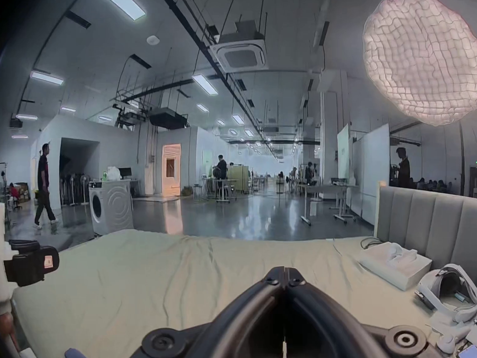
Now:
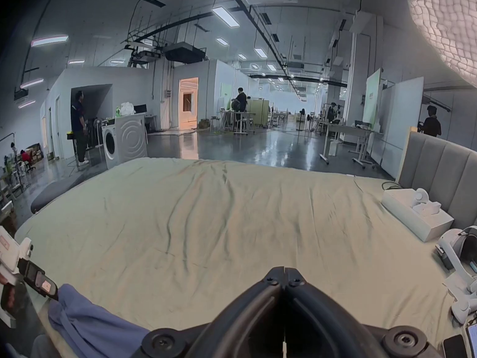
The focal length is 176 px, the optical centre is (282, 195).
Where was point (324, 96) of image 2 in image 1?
[300, 157]
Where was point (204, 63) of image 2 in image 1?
[186, 130]
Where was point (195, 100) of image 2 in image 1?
[178, 166]
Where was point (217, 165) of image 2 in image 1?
[203, 242]
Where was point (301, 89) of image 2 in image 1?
[278, 151]
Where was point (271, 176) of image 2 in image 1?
[254, 252]
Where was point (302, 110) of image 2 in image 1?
[281, 173]
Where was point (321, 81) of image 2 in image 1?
[296, 141]
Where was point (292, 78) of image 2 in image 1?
[269, 141]
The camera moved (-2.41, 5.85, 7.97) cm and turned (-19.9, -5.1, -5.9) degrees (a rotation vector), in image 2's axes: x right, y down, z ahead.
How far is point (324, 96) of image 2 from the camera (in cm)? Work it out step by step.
Match in image 1: (300, 157)
Lens distortion: too large to triangulate
Estimated depth: about 609.5 cm
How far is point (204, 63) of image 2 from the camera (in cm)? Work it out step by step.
Match in image 1: (186, 130)
Lens distortion: too large to triangulate
Estimated depth: about 533.8 cm
